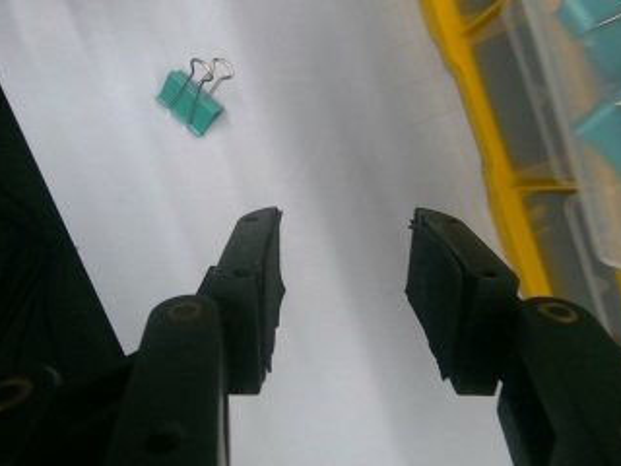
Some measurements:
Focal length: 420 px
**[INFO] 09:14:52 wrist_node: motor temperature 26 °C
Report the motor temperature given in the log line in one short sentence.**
The motor temperature is 26 °C.

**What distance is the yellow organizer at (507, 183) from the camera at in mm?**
~321 mm

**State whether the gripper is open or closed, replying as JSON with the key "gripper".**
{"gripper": "open"}

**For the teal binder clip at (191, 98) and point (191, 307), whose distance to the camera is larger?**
The teal binder clip at (191, 98)

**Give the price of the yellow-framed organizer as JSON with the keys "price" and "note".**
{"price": null, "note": "The price can't be told from the photo."}

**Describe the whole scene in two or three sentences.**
A dark two-fingered gripper reaches over a smooth, pale surface where a teal binder clip lies on its own. To the right is a yellow-framed organizer with clear plastic parts, with more teal items at the upper right. A black area fills the lower left side.

